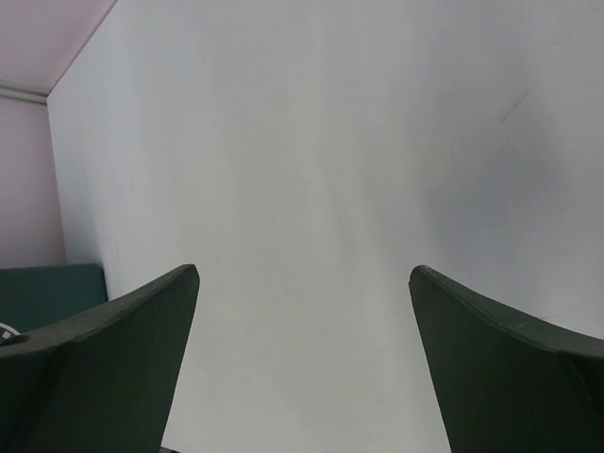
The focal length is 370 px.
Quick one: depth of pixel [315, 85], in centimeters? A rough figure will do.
34
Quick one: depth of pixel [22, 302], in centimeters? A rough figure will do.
54
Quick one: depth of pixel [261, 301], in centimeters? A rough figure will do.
40
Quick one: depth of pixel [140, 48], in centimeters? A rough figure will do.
54
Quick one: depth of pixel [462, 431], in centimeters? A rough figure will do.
10
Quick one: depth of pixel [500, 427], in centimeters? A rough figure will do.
8
